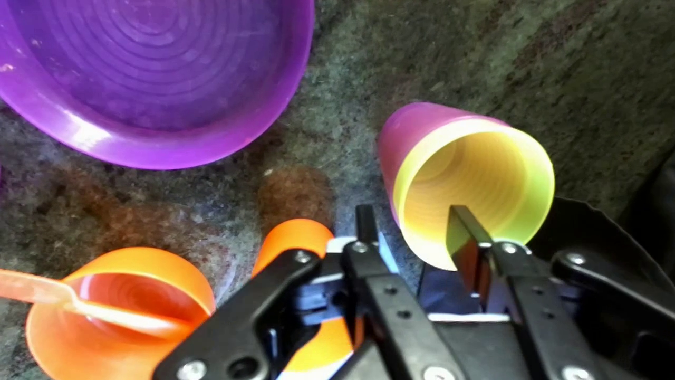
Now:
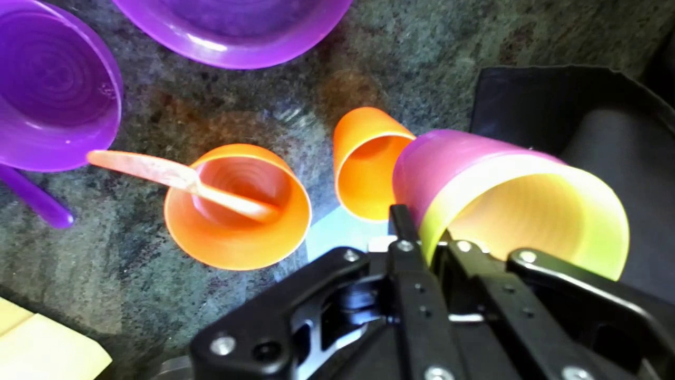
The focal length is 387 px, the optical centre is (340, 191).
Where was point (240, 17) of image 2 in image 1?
[155, 108]
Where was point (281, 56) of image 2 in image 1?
[201, 156]
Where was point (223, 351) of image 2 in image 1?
on the gripper
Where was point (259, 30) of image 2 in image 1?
[177, 125]
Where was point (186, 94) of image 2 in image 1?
[83, 185]
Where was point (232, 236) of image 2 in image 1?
[129, 352]
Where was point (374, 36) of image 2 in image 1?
[317, 143]
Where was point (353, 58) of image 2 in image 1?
[291, 163]
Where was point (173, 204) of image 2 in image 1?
[43, 319]
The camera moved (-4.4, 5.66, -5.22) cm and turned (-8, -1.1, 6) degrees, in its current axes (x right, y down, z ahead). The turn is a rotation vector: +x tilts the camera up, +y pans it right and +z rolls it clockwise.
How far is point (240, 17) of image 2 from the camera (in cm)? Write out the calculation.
In image 1: (155, 108)
Lens distortion: small
With the camera's turn undone = (155, 108) rotated by (8, 1.1, -6) degrees = (147, 71)
Parallax in x = 147 - 240 = -93 px
Pixels from centre = 147 - 340 = -193 px
Depth = (focal length * move right - pixels from centre * move ahead) / parallax = (387 * (-4.4) - (-193) * (-5.22)) / (-93) = (-1702.8 - 1007.46) / (-93) = -2710.26 / (-93) = 29.1 cm
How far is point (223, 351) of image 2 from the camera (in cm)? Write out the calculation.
In image 1: it moves with the camera, so can't triangulate
Estimated depth: about 8.3 cm
